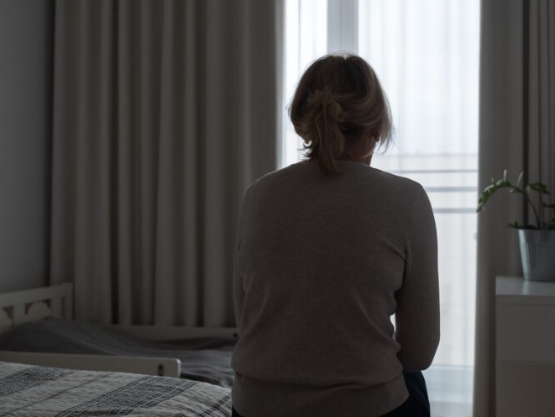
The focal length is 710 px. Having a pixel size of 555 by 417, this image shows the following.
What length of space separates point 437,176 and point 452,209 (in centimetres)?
17

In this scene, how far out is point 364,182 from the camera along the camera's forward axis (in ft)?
4.12

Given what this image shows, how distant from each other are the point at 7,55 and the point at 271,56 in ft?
4.12

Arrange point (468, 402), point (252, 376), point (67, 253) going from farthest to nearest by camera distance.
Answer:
point (67, 253)
point (468, 402)
point (252, 376)

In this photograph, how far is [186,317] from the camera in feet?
11.4

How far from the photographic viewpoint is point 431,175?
324 centimetres

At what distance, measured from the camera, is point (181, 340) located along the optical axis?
11.1 feet

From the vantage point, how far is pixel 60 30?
3694 mm

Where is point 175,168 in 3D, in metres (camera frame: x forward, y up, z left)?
(3.56, 0.20, 0.50)

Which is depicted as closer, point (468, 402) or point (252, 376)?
point (252, 376)

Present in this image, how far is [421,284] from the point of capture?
128 centimetres

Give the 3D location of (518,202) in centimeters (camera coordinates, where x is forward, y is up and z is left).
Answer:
(302, 3, -105)

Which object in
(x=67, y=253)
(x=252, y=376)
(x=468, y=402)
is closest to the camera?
(x=252, y=376)

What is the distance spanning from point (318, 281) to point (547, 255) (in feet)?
5.65

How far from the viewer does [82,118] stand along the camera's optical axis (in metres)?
3.64

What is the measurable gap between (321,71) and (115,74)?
2.53 metres

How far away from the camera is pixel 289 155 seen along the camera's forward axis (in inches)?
137

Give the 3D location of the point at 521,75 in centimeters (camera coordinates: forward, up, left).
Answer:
(304, 58, -107)

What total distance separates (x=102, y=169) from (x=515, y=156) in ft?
6.52

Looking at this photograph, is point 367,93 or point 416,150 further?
point 416,150

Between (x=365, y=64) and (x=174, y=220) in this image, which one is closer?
(x=365, y=64)

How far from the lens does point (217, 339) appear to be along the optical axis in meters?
3.29

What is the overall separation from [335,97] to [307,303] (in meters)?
0.38
